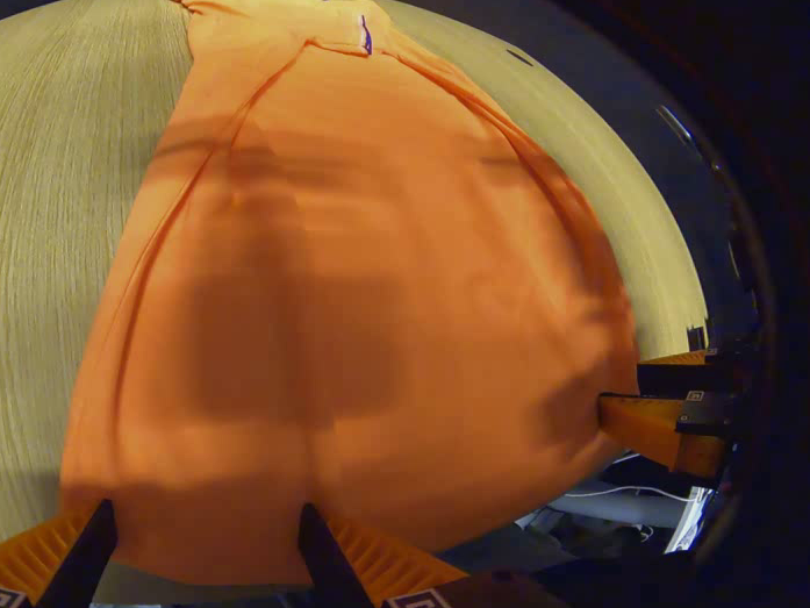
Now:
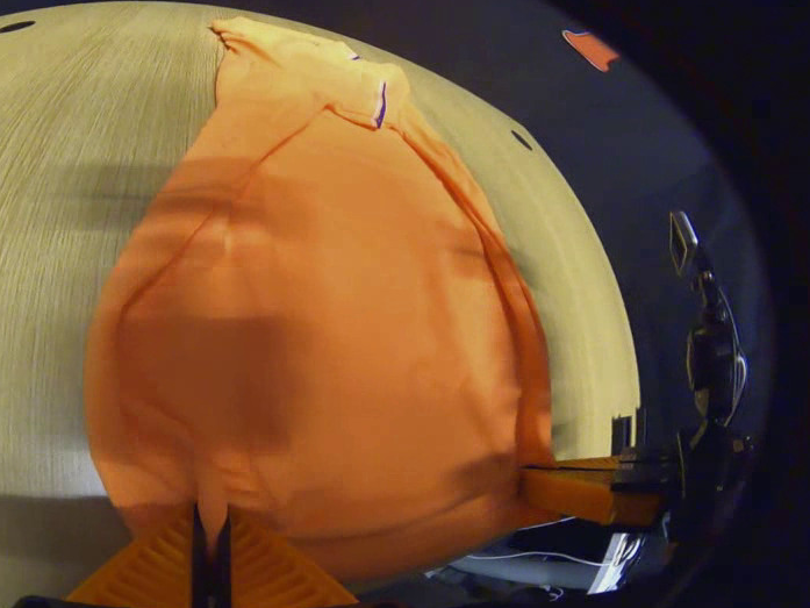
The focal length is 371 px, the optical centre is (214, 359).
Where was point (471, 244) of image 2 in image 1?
[500, 152]
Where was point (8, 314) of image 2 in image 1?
[29, 301]
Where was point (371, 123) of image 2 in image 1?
[360, 51]
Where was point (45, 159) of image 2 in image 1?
[36, 151]
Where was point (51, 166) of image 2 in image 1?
[43, 156]
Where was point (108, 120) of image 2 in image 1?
[88, 101]
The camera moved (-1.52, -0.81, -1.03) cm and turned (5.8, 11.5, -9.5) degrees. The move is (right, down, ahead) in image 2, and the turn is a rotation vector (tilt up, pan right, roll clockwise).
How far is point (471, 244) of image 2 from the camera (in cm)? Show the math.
Match in image 1: (500, 152)
Lens distortion: too large to triangulate
Estimated depth: about 22.8 cm
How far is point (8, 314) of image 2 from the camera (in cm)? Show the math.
Match in image 1: (29, 301)
Lens distortion: too large to triangulate
Estimated depth: about 14.0 cm
